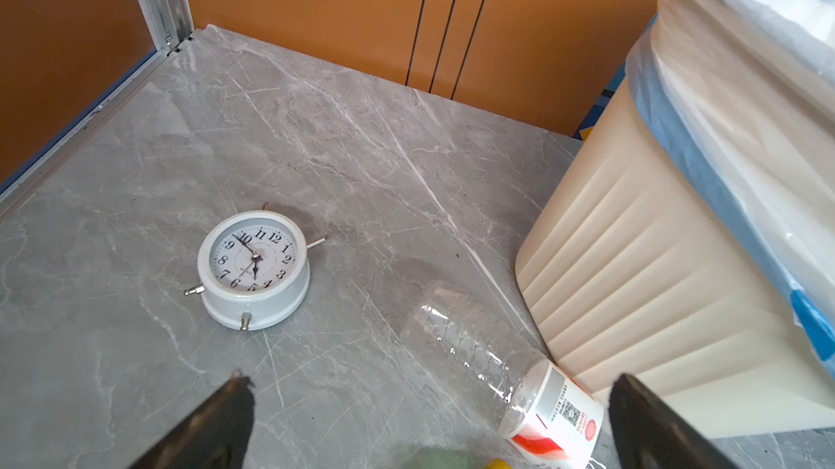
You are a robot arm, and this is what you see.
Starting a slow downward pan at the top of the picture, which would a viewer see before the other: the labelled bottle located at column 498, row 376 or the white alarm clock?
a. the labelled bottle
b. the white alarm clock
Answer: b
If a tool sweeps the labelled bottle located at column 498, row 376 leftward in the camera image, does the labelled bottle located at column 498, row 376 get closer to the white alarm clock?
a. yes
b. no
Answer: a
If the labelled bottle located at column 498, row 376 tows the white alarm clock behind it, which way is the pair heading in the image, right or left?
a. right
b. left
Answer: a
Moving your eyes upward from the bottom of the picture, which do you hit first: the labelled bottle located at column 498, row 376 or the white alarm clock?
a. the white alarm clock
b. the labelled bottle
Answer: b
